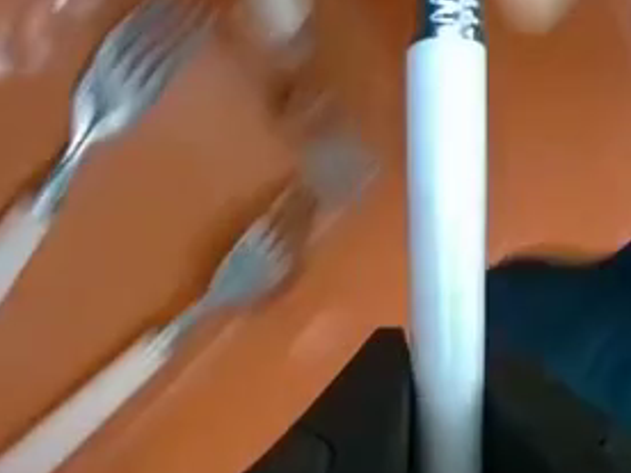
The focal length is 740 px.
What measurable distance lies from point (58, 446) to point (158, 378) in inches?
1.71

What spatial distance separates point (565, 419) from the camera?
7.4 centimetres

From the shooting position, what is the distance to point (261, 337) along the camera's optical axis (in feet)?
0.974

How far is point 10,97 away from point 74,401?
114 mm

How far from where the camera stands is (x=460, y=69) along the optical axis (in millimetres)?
83

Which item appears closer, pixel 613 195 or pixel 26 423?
pixel 613 195

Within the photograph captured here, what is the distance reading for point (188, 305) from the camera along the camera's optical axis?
294 millimetres

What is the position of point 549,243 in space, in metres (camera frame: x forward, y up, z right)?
(0.243, -0.002, 0.079)

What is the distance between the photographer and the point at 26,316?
0.874 feet

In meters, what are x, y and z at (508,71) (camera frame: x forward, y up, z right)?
(0.249, 0.056, 0.066)

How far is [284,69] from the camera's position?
0.285 meters

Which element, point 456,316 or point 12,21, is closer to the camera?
point 456,316

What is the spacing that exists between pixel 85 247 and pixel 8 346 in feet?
0.140

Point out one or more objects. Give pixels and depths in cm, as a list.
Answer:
- white-handled fork (446,156): 8.3 cm

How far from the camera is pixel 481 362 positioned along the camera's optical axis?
8.6 cm

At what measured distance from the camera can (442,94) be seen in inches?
3.27

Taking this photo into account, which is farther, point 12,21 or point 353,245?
point 353,245

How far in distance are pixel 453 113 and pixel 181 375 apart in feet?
0.772
